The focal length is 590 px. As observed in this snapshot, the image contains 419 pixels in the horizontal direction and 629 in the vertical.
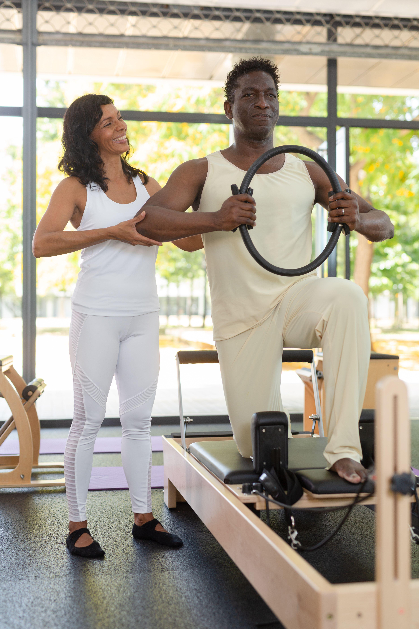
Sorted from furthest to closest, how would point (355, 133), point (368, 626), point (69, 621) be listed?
point (355, 133) → point (69, 621) → point (368, 626)

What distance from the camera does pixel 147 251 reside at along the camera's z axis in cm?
208

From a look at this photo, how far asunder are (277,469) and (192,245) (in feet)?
3.23

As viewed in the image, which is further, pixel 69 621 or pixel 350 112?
pixel 350 112

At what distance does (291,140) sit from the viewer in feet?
15.5

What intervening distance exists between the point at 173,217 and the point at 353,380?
2.47ft

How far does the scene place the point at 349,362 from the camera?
1.66 m

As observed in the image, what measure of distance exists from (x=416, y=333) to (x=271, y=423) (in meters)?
10.7

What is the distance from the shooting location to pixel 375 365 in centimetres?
351

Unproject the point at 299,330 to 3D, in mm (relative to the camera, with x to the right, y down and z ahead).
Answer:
(292, 52, 1897)

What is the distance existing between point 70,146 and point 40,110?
2.49 m

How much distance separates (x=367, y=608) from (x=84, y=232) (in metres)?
1.38

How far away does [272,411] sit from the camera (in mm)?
1746

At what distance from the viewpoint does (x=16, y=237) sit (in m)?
4.39

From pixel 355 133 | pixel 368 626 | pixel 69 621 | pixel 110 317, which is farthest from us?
pixel 355 133

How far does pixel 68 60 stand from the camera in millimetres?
4457

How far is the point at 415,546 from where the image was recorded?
2045 mm

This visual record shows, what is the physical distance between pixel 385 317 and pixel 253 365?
10.1 meters

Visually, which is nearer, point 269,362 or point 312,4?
point 269,362

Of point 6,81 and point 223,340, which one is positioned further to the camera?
point 6,81

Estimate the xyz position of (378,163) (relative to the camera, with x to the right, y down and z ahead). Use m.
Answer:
(1.76, -1.57, 6.12)

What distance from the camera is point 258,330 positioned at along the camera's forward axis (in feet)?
6.54

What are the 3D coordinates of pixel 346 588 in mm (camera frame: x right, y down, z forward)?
(252, 505, 1082)
